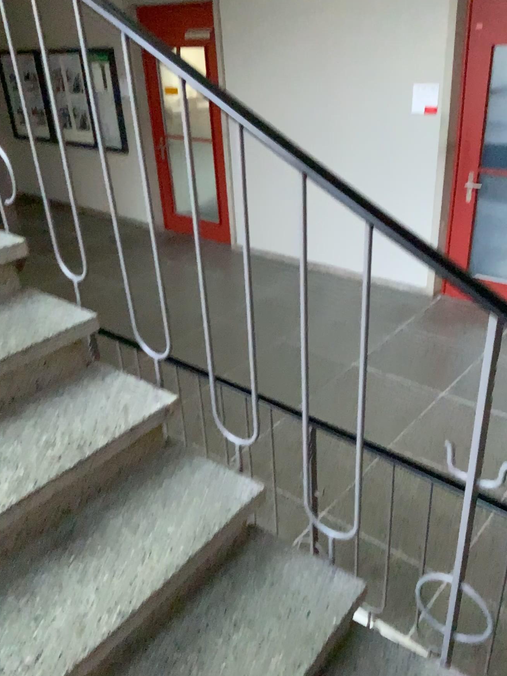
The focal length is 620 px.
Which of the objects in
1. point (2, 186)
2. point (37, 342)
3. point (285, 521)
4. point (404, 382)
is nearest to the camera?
point (37, 342)

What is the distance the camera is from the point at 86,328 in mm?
1741

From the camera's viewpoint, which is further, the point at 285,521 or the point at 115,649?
the point at 285,521

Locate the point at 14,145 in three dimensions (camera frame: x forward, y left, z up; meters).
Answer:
(1.79, 0.70, 0.56)

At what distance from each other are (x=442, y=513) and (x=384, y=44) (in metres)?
3.57

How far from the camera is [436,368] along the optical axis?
4.45 m

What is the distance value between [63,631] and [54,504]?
31cm

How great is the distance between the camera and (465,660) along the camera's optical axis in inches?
95.2

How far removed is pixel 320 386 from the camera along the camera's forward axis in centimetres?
423

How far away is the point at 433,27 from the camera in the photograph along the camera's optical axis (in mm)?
4537

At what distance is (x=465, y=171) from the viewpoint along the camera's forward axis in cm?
477

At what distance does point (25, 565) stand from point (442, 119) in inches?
175

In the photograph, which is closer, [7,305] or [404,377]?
[7,305]

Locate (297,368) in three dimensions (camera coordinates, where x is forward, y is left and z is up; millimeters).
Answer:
(1336, -95, -66)

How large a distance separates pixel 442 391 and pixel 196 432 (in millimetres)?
1766

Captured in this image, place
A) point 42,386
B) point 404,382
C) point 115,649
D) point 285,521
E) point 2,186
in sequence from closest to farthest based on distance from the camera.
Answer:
point 115,649 < point 42,386 < point 2,186 < point 285,521 < point 404,382

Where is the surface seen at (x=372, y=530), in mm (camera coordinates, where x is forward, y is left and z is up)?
(3032, -587, -947)

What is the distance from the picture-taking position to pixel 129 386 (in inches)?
68.0

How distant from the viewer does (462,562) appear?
1852 millimetres

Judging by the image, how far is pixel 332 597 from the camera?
143 centimetres

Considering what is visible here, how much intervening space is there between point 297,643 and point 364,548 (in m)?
1.63

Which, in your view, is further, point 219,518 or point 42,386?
point 42,386

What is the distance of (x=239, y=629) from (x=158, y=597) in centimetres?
20
